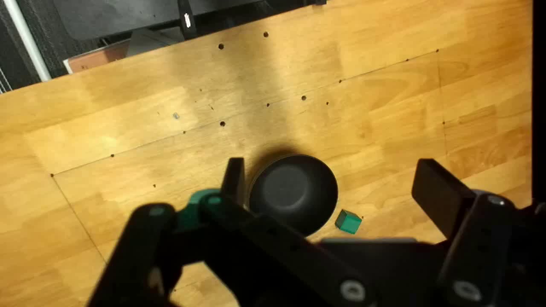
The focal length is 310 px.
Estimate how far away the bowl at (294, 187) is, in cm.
62.0
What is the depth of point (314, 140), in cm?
60.6
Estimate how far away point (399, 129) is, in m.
0.64
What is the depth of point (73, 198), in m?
0.54
